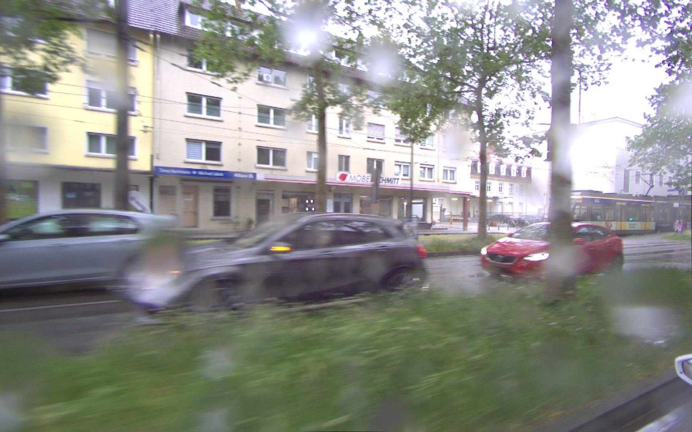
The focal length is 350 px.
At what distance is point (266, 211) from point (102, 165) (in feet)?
37.2

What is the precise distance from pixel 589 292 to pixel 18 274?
866 centimetres

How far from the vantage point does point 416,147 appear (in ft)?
103

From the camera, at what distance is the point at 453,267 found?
9.87 meters

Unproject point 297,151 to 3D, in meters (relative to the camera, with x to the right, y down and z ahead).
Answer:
(-3.72, -4.73, 25.88)

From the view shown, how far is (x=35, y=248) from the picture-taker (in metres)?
5.84

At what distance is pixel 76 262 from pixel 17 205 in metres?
17.5

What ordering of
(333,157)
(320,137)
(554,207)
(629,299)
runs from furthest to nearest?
(333,157)
(320,137)
(629,299)
(554,207)

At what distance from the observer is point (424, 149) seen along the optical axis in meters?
32.0

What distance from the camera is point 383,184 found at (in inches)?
1121

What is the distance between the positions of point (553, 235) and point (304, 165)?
22532 millimetres

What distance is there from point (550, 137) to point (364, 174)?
23.1 metres

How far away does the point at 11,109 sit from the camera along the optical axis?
18.1 m

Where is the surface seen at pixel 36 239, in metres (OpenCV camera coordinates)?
(-5.20, 0.34, 5.91)

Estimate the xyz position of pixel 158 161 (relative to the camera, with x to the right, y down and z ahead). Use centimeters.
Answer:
(-1150, -332, 2142)

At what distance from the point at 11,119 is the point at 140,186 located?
637 centimetres

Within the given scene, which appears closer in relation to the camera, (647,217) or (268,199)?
(268,199)

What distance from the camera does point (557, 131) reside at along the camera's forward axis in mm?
4670

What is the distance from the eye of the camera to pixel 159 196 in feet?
70.5

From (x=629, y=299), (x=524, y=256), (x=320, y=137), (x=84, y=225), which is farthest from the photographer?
(x=320, y=137)

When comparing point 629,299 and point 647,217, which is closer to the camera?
point 629,299

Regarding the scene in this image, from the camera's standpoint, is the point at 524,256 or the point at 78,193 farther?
the point at 78,193

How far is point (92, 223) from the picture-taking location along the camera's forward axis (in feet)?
20.6
